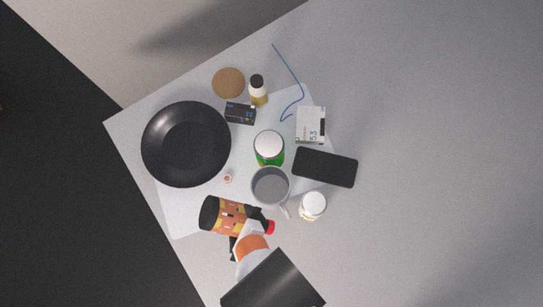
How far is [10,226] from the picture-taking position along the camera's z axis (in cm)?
178.7

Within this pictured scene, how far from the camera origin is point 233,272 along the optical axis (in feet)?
2.824

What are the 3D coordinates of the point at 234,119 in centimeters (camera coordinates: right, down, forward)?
(-8.8, -8.2, 91.9)

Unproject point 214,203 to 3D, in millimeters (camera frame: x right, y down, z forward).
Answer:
(-102, 90, 697)

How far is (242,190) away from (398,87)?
46.3cm

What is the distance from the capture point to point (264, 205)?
2.708 ft

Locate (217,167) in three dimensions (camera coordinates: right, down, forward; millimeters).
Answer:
(-127, 32, 903)

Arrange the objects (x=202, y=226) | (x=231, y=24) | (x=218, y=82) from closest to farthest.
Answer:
1. (x=202, y=226)
2. (x=218, y=82)
3. (x=231, y=24)

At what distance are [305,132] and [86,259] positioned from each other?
4.409ft

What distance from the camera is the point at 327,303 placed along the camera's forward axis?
83.8 centimetres

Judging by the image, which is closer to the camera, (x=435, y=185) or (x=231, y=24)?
(x=435, y=185)

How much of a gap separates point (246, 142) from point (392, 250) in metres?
0.418

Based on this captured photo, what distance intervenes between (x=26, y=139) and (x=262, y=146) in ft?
5.276

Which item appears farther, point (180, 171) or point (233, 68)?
point (233, 68)

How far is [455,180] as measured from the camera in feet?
2.943

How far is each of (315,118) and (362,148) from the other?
134 millimetres

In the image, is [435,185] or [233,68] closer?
[435,185]

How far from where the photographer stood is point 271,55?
992 millimetres

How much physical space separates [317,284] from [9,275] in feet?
5.164

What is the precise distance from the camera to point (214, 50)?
4.778 ft

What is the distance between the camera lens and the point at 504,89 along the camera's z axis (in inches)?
37.37

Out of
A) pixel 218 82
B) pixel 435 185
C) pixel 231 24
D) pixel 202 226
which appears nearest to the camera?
pixel 202 226

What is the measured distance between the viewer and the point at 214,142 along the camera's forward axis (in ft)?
3.056
